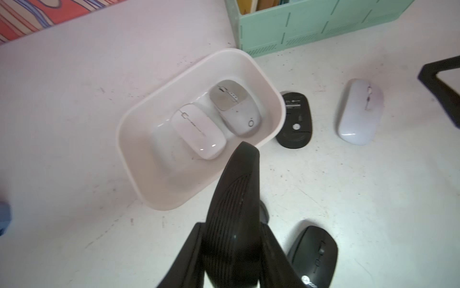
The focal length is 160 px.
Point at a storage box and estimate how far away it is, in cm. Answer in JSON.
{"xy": [285, 26], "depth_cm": 27.2}
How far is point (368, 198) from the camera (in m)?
0.258
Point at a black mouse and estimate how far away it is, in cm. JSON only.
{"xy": [312, 255], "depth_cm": 22.4}
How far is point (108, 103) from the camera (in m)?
0.332
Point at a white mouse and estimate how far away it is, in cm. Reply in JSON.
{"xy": [195, 127], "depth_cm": 27.2}
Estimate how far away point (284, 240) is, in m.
0.254
